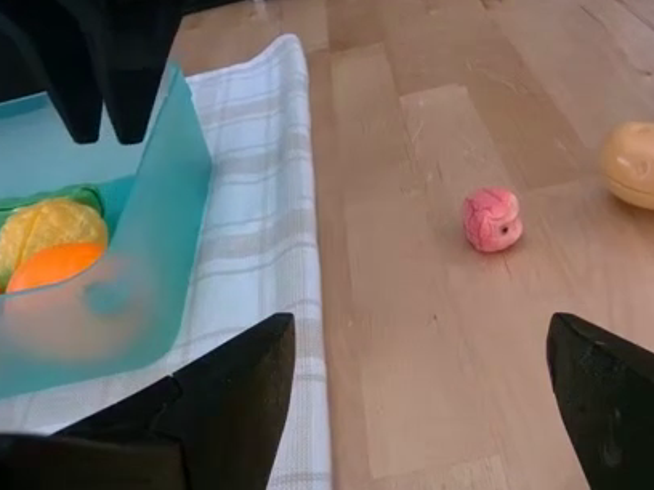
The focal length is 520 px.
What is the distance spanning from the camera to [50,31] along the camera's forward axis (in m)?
0.27

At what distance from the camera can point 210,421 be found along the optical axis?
0.07 m

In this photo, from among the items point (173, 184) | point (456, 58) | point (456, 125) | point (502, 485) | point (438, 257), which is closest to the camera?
point (502, 485)

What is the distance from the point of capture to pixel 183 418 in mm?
65

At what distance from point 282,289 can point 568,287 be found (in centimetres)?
13.1

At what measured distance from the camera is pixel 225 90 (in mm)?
436

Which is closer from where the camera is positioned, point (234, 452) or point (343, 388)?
point (234, 452)

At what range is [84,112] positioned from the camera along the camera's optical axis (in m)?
0.28

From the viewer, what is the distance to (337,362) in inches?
8.75

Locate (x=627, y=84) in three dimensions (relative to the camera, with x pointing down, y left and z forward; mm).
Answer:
(-102, -190, 310)

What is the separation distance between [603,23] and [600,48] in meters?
0.04

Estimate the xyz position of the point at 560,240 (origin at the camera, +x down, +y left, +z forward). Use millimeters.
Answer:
(-2, -111, 236)

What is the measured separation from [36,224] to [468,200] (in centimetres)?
21.5

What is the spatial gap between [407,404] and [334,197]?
0.14m

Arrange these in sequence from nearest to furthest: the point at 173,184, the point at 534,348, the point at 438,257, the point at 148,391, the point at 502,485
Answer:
the point at 148,391 < the point at 502,485 < the point at 534,348 < the point at 438,257 < the point at 173,184

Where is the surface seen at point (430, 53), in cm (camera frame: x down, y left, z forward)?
(-15.2, -8.3, 40.5)

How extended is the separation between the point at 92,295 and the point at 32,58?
0.447ft

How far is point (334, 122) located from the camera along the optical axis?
0.37 meters

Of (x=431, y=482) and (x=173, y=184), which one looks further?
(x=173, y=184)

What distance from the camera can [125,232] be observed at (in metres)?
0.21

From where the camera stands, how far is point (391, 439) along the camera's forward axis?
19.1 centimetres

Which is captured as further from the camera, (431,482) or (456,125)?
(456,125)
